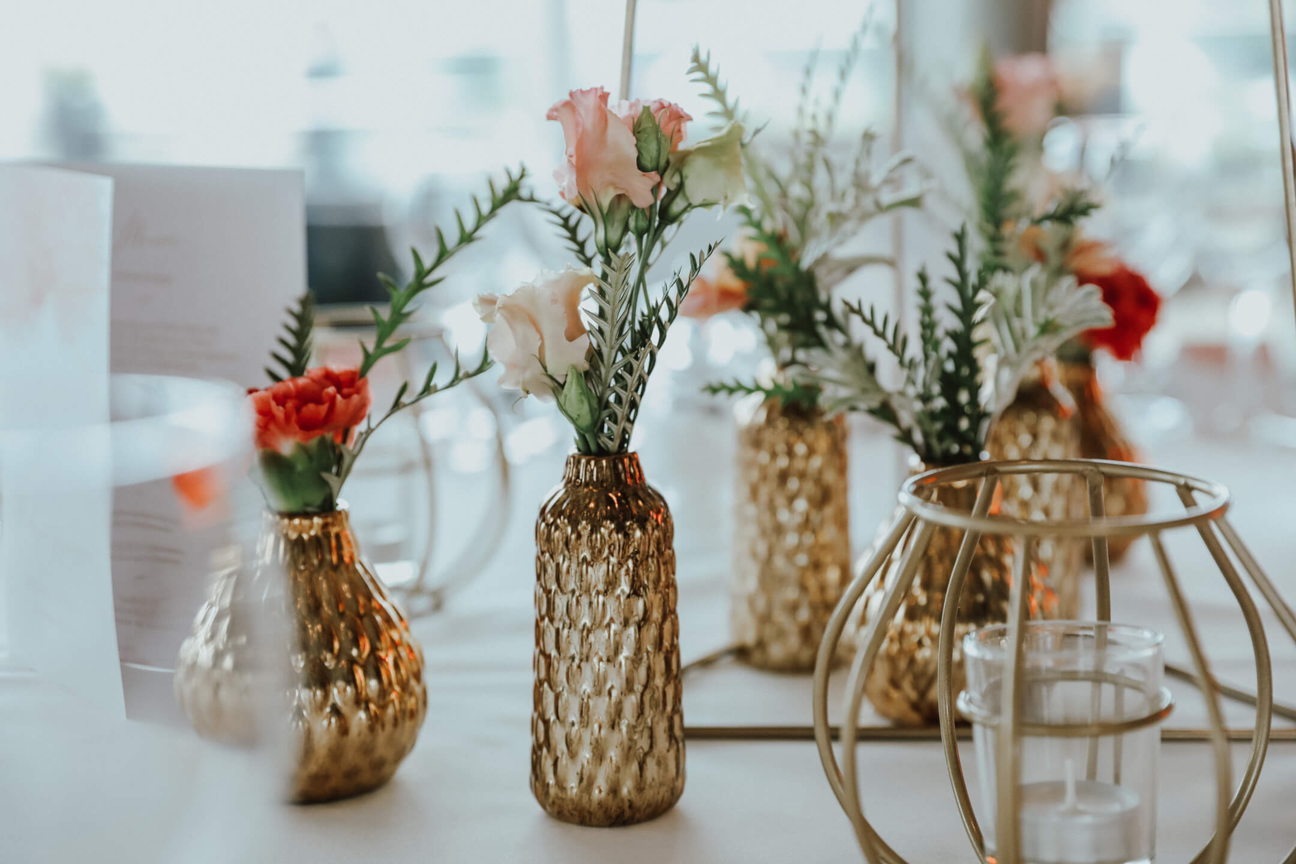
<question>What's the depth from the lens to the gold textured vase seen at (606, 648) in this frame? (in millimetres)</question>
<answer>676 millimetres</answer>
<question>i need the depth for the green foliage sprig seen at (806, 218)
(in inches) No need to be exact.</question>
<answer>33 inches</answer>
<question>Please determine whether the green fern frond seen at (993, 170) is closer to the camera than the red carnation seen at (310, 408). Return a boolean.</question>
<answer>false</answer>
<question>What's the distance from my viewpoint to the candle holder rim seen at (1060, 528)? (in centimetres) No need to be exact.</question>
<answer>55 centimetres</answer>
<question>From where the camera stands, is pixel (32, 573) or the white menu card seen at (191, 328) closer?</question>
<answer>pixel (32, 573)</answer>
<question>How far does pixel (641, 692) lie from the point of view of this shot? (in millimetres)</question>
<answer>680 millimetres</answer>
